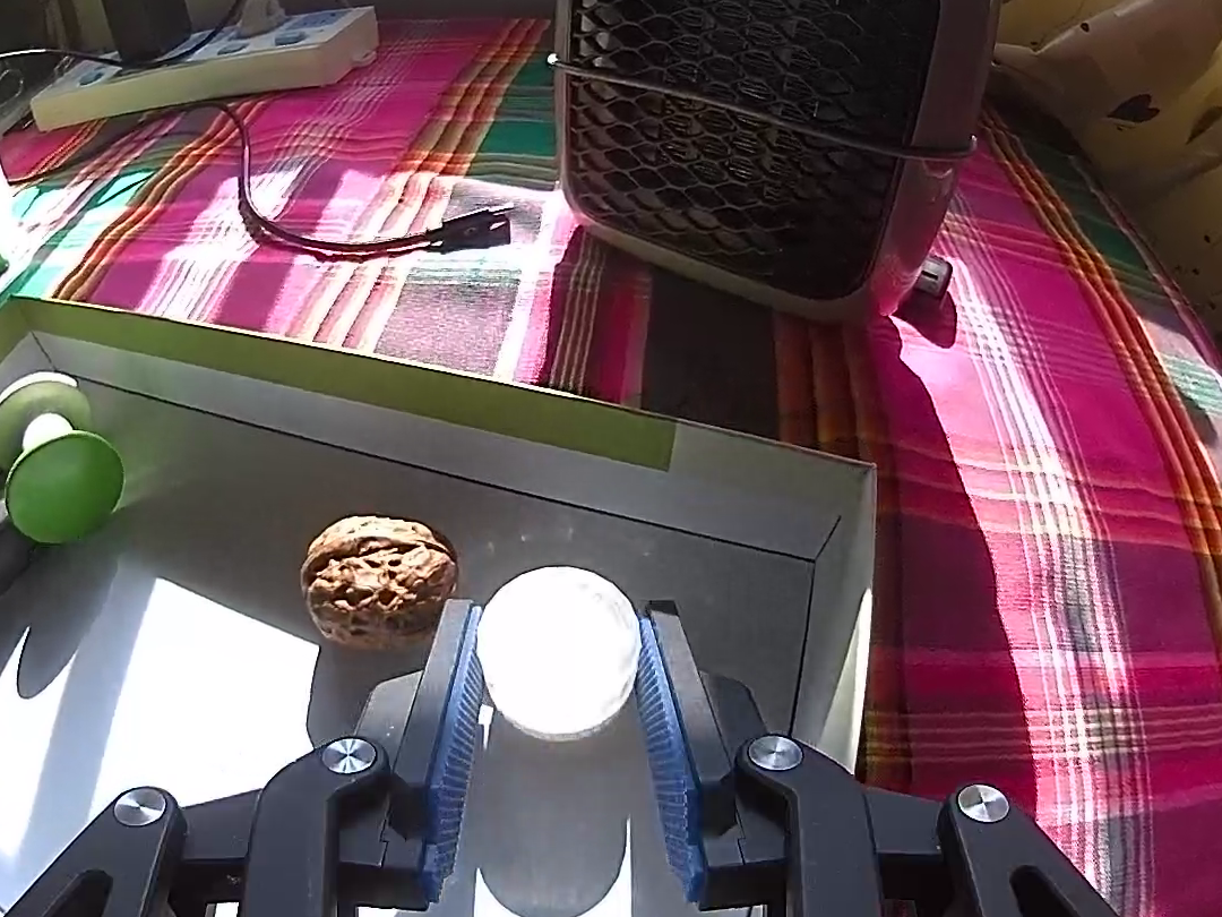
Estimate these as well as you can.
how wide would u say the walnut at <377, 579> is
1.2 inches
